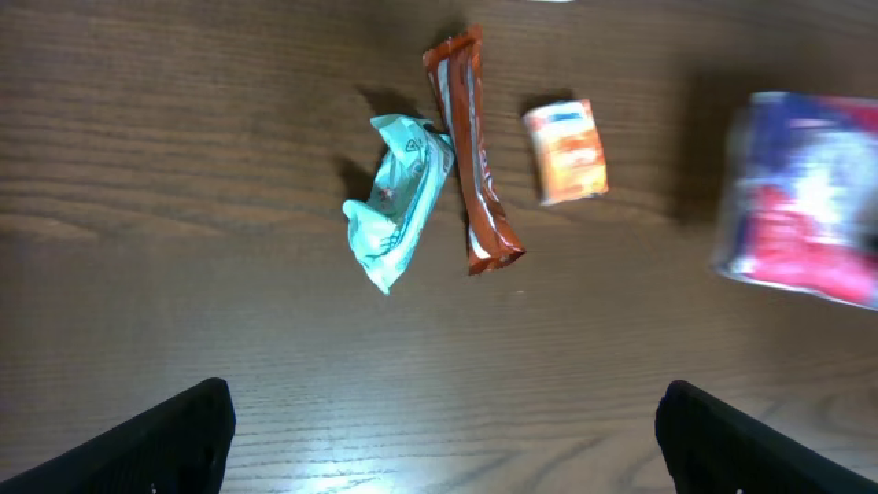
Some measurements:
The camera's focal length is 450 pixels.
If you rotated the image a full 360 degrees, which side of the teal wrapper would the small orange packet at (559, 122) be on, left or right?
Right.

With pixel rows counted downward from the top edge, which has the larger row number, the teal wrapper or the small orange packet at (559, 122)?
The teal wrapper.

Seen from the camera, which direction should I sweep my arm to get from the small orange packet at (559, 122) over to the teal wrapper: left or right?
Left.

